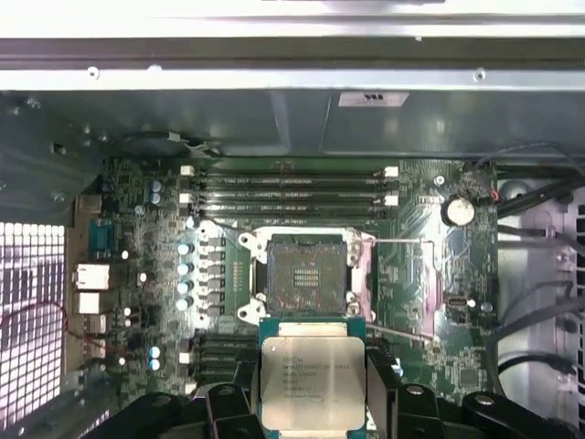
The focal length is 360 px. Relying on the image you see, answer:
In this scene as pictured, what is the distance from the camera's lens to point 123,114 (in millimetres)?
195

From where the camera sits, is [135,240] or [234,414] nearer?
[234,414]

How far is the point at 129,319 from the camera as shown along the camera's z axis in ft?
0.88

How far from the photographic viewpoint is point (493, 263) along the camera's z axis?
0.27 metres

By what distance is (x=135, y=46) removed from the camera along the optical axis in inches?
5.11

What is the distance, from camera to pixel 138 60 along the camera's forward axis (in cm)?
13.0

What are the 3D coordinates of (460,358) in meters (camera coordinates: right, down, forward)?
(0.126, 0.102, 0.270)

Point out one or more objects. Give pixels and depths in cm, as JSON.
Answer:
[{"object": "open socket", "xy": [306, 275], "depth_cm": 27.2}, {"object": "cpu", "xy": [313, 375], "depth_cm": 14.4}, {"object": "motherboard", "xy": [439, 367], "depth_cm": 27.0}]

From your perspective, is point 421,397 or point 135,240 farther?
point 135,240

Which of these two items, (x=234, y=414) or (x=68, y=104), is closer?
(x=234, y=414)

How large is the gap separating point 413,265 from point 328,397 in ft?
0.51

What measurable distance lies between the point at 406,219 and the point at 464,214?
4.2 cm

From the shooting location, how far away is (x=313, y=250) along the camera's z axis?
0.27 m

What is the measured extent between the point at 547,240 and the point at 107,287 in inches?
13.19

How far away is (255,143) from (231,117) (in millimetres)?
50

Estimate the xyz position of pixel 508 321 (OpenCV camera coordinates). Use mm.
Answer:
(170, 77, 282)

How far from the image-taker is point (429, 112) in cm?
18.0

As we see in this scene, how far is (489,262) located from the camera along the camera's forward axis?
0.27 metres
